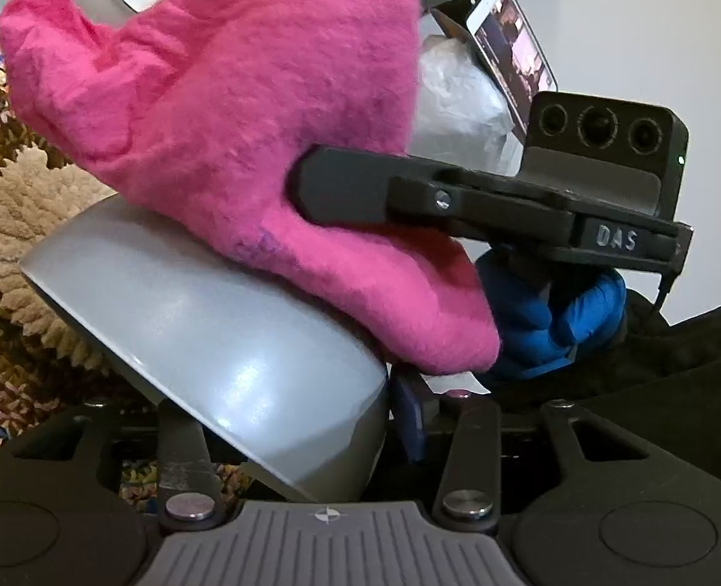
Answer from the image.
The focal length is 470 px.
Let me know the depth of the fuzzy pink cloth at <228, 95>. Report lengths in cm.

9.3 centimetres

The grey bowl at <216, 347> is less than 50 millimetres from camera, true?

nope

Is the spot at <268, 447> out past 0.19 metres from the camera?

nope

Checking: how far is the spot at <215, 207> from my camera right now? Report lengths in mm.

99 millimetres

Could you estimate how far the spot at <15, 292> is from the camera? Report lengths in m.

0.173 metres

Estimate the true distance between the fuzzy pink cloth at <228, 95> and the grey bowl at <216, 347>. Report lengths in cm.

5.5 centimetres

